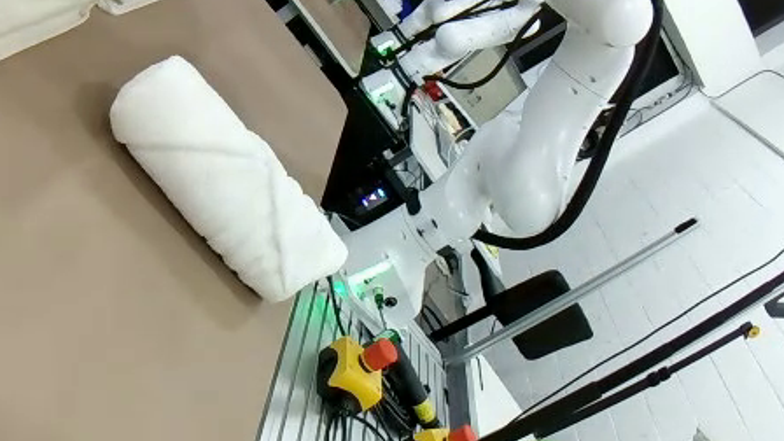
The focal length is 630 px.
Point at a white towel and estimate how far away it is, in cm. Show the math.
Location: (223, 177)
Edges: (136, 78), (312, 280)
Size in pixels = sqrt((312 - 136)^2 + (280 - 78)^2) = 268 px
Actual size ≈ 20.6 cm
Depth = focal length * actual size / size in pixels = 630 * 20.6 / 268 = 48.4 cm
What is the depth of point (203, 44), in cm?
71.1
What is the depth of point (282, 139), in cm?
76.6
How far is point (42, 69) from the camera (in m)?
0.43
